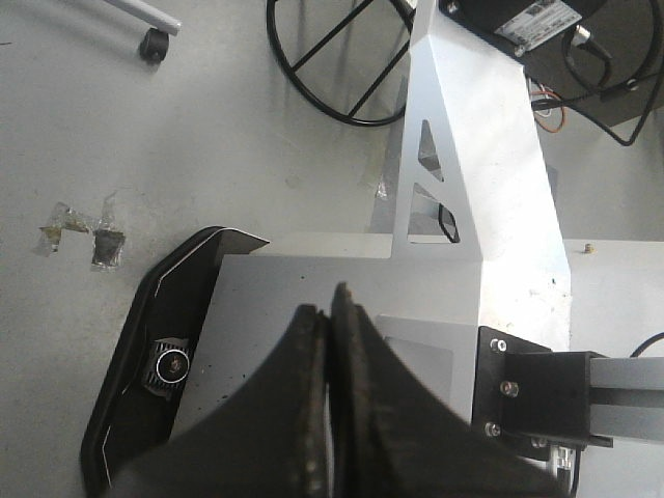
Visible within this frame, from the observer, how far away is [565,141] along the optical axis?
5.932ft

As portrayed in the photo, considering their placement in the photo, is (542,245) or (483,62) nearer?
(483,62)

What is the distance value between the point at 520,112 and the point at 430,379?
0.793ft

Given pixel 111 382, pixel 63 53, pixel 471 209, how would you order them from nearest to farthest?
pixel 471 209
pixel 111 382
pixel 63 53

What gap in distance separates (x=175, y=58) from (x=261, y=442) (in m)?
1.164

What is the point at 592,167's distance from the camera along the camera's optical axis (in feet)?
6.104

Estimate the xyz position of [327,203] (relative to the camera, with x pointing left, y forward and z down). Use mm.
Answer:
(14, 1228, -54)

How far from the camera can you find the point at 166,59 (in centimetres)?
109.7

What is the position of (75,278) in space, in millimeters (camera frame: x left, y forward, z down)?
(456, 907, 93)

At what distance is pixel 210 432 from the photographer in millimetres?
68

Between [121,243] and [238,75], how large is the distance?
475 mm

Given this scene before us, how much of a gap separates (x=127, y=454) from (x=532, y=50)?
2.546ft

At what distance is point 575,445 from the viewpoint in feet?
0.969

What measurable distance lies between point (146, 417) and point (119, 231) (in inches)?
13.81

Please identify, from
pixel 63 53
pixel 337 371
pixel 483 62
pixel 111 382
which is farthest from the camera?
pixel 63 53

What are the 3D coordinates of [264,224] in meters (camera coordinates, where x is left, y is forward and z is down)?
(0.153, 1.127, -0.003)

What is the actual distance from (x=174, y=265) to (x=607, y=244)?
2.167ft

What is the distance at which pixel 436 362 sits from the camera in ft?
1.188

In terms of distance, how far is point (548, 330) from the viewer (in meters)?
0.500

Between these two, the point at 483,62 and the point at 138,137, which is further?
the point at 138,137

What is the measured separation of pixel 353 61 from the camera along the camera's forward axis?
4.531 feet

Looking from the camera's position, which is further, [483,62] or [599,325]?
[599,325]

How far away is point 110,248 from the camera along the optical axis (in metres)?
0.950
